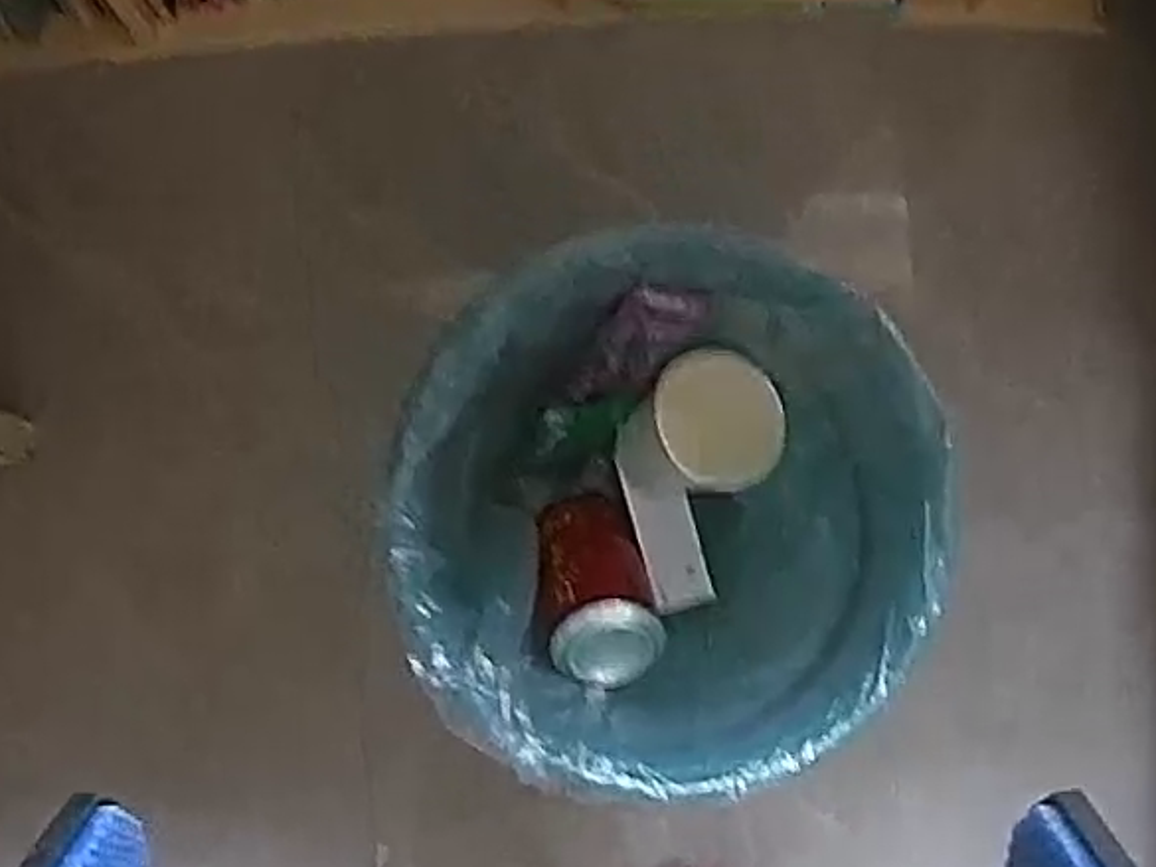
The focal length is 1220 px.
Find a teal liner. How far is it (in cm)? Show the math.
Location: (819, 658)
Endpoints: (384, 514), (953, 514)
Apparent span = 953 − 384 = 569 px
Actual span ≈ 24.6 cm
Depth = focal length × actual span ÷ apparent span = 1220 × 24.6 ÷ 569 = 52.7 cm
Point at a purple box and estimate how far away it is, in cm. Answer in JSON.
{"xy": [647, 320], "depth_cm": 59.4}
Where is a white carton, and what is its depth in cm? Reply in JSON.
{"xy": [664, 524], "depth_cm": 68.7}
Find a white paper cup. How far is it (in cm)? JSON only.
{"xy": [718, 421], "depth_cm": 63.2}
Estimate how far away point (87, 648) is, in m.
0.75
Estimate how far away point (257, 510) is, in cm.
76.5
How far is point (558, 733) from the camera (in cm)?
52.9
